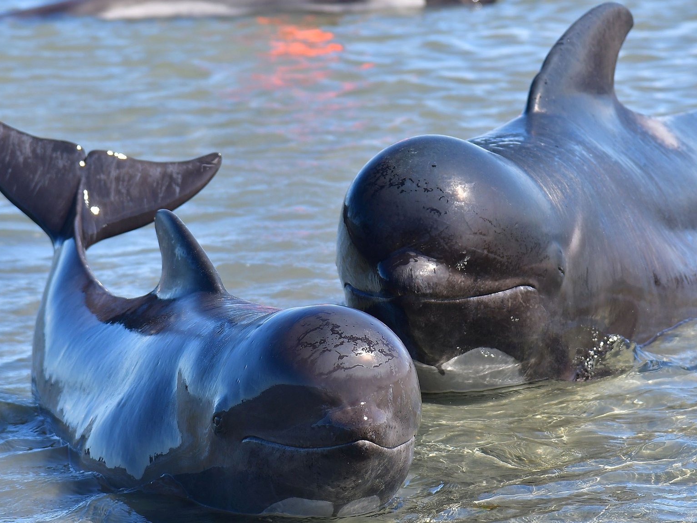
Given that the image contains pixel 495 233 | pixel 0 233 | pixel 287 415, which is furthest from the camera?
pixel 0 233

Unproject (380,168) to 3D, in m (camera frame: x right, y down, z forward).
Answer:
(0.13, -0.38, 9.12)

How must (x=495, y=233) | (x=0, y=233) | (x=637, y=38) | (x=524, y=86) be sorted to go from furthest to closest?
1. (x=637, y=38)
2. (x=524, y=86)
3. (x=0, y=233)
4. (x=495, y=233)

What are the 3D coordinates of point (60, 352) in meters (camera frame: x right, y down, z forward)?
(-1.33, 0.42, 10.27)

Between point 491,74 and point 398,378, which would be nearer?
point 398,378

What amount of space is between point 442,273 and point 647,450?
43.1 inches

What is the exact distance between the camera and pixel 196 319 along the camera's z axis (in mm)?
8534

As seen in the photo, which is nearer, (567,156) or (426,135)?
(426,135)

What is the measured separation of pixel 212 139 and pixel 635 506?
570 inches

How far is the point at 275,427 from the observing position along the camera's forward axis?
7032mm

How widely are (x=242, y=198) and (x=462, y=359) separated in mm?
8561

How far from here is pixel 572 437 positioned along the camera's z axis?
30.5 feet

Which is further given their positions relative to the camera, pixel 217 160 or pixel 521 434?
pixel 217 160

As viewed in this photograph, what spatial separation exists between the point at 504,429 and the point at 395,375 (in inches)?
100.0

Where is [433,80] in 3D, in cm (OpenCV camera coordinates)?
(104, -221, 2703)

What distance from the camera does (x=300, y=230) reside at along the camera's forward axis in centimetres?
1627

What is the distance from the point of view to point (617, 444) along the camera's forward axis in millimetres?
9077

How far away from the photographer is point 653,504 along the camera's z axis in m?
7.87

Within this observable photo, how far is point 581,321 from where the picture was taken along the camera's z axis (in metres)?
10.3

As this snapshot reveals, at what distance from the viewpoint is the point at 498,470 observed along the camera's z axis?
28.5 ft

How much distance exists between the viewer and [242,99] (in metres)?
25.7

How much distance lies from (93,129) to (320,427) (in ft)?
54.1

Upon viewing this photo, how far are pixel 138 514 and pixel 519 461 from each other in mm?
1657
